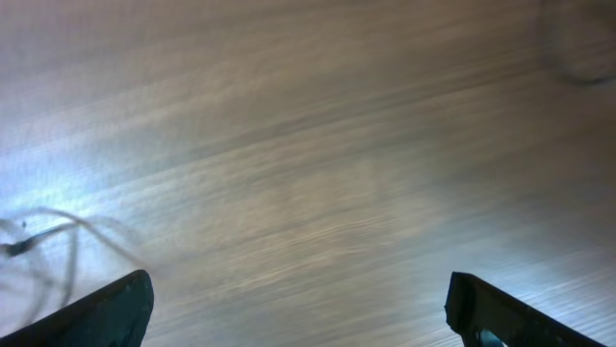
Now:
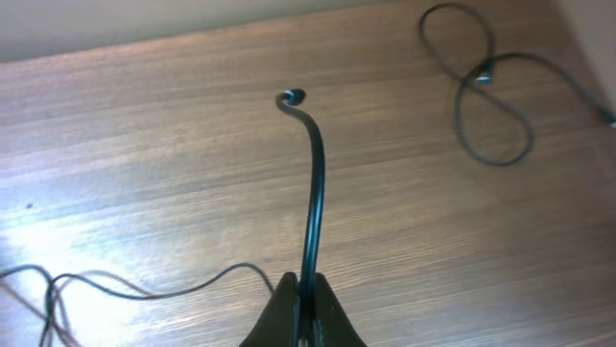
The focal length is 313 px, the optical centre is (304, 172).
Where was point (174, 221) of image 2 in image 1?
[239, 178]
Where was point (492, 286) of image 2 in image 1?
[570, 213]
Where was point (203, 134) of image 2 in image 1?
[253, 72]
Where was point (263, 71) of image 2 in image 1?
out of view
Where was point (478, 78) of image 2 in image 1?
out of view
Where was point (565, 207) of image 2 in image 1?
out of view
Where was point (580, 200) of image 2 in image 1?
out of view
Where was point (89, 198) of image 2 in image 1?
[136, 161]
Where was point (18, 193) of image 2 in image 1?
[54, 163]
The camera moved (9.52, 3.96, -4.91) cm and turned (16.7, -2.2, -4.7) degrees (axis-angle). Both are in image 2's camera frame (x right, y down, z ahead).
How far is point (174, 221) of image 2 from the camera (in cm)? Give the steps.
Match in image 1: (239, 178)
Lens distortion: small
Corrected for the turn = (239, 178) rotated by (-16.7, 2.2, 4.7) degrees = (245, 267)
Shift in x = 245 - 174 = 71 px
Pixels from centre = 245 - 304 = -59 px
Depth = (focal length * move right - pixels from centre * move ahead) / shift = (313 * 9.52 - (-59) * (-4.91)) / 71 = (2979.76 - 289.69) / 71 = 2690.07 / 71 = 37.9 cm
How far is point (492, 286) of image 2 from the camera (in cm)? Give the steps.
Match in image 1: (570, 213)
Lens distortion: small
Corrected for the turn = (570, 213) rotated by (-16.7, 2.2, 4.7) degrees = (611, 342)
Shift in x = 611 - 492 = 119 px
Pixels from centre = 611 - 304 = 307 px
Depth = (focal length * move right - pixels from centre * move ahead) / shift = (313 * 9.52 - 307 * (-4.91)) / 119 = (2979.76 - (-1507.37)) / 119 = 4487.13 / 119 = 37.7 cm
